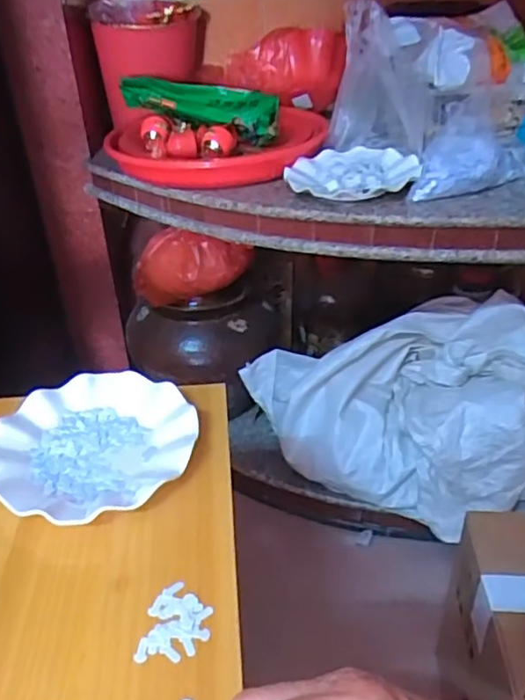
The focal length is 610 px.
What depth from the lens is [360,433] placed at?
0.997 metres

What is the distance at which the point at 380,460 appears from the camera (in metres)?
0.990

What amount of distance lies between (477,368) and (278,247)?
0.414 metres

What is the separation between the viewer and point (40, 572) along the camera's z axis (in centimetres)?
46.8

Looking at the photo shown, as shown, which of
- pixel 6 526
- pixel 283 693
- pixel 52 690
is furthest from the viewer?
pixel 6 526

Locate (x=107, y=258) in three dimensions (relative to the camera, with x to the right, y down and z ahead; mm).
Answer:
(-304, -180, 1188)

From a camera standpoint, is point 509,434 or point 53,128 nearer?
point 509,434

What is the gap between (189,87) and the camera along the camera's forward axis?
0.996 meters

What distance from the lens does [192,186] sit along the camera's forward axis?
91.4 cm

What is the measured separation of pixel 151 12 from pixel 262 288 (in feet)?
2.042

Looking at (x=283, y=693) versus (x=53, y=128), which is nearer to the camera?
(x=283, y=693)

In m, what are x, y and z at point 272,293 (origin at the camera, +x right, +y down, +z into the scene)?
(0.023, -0.137, 1.474)

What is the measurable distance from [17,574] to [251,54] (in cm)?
93.7

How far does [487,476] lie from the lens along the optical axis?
92.4 centimetres

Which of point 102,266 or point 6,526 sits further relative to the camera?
point 102,266

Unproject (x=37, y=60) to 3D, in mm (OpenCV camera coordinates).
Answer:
(-371, -477, 989)

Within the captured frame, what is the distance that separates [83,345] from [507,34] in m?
0.992

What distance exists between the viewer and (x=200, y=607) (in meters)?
0.425

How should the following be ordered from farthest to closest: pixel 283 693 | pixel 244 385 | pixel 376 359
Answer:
pixel 244 385 → pixel 376 359 → pixel 283 693

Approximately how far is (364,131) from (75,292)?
0.663 metres

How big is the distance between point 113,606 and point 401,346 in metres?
0.729

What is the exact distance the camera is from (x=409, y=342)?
1.051 meters

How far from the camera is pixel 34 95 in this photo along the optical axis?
39.87 inches
